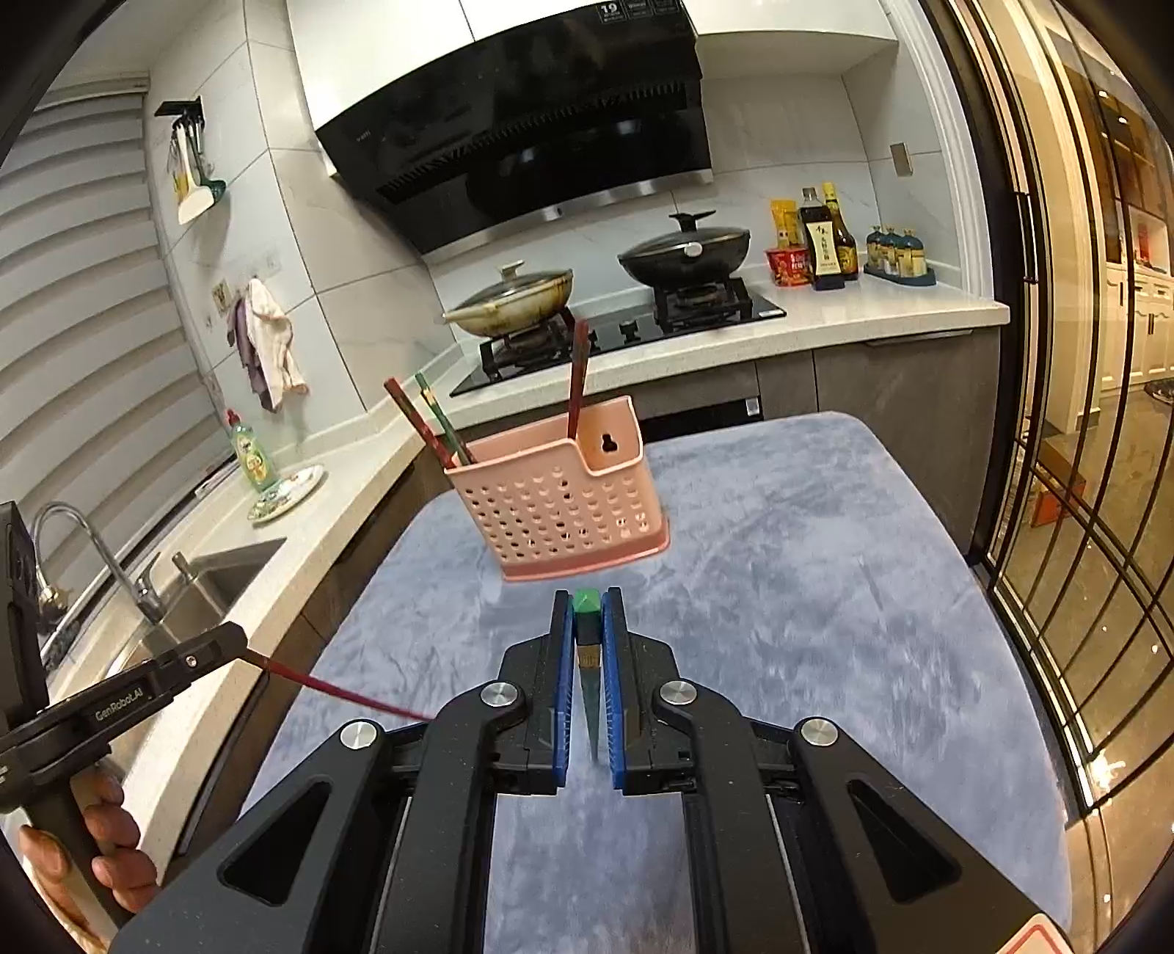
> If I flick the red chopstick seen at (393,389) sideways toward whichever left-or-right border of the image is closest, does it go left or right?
left
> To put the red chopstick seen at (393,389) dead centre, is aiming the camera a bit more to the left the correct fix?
yes
